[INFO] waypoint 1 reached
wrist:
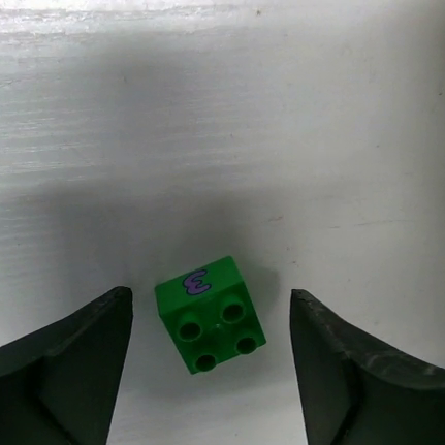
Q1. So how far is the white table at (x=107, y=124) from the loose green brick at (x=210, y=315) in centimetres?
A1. About 7.2 cm

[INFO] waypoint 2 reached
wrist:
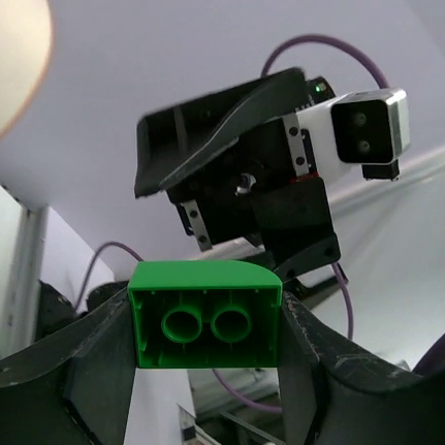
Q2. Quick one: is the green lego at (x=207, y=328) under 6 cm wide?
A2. Yes

